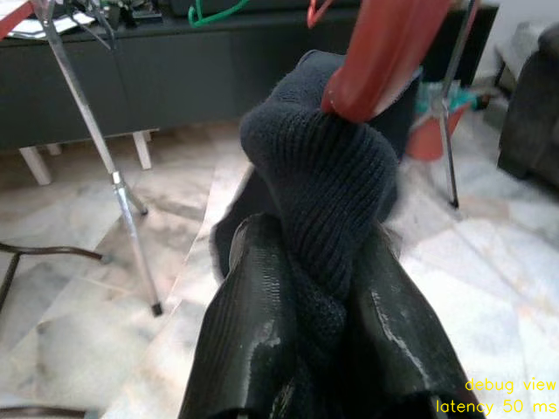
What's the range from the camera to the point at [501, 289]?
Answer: 99cm.
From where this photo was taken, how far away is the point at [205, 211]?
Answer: 126cm.
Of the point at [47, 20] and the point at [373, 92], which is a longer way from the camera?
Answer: The point at [47, 20].
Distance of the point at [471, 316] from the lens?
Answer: 92cm.
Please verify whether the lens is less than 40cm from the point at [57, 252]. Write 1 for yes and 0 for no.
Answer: 0
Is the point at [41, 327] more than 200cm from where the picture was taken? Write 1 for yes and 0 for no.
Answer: 0
